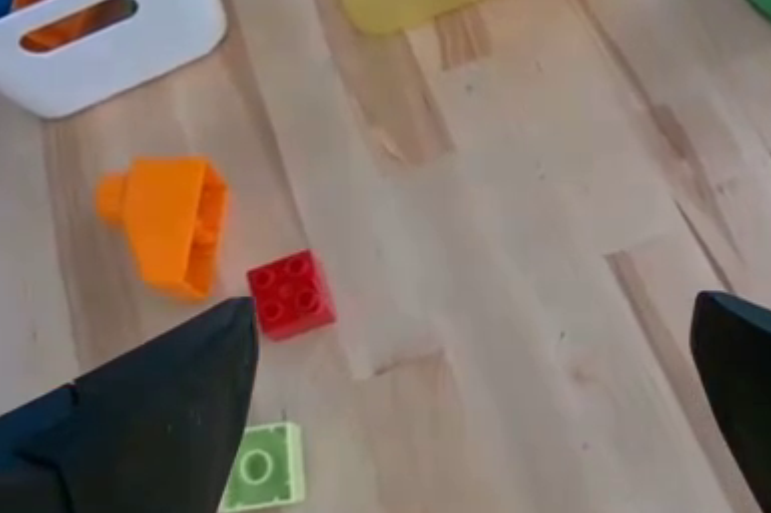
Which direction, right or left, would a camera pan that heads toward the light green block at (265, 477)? left
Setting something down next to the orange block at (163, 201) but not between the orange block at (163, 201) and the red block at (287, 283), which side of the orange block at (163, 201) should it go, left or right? left
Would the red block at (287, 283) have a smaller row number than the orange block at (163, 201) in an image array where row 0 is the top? no
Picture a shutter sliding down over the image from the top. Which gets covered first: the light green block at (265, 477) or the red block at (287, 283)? the red block
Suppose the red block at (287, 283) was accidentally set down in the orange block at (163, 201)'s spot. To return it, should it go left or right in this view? right
